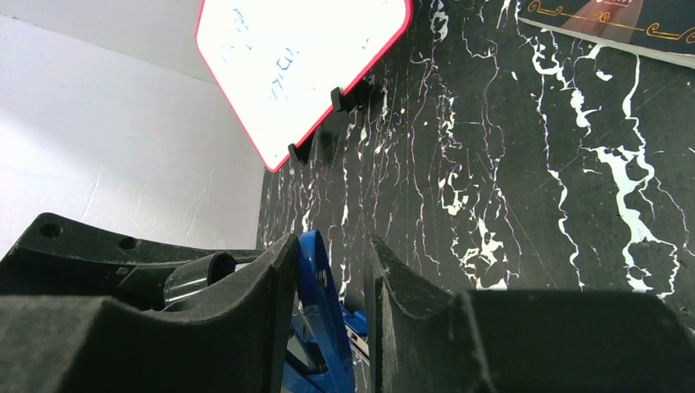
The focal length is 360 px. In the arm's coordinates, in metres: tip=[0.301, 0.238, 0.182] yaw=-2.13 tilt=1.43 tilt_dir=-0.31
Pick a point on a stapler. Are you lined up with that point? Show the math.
Stapler: at (318, 286)
Going straight down, the gripper lands at: (558, 278)
Error right in the picture ≈ -0.004 m
Error up in the picture ≈ -0.019 m
Picture right, in the arm's axes = (cos(yaw), sin(yaw)) = (cos(-2.13), sin(-2.13)) = (-0.531, -0.848)
Picture up, in the arm's axes = (-sin(yaw), cos(yaw)) = (0.848, -0.531)
Move = error right × picture right + error up × picture up = -0.004 × (-0.531, -0.848) + (-0.019) × (0.848, -0.531) = (-0.014, 0.013) m
New position = tip + move = (0.301, 0.238) + (-0.014, 0.013) = (0.287, 0.251) m
Length of the move = √((-0.014)² + 0.013²) = 0.019 m
Lined up (within 0.02 m)? 0.019 < 0.02, so yes
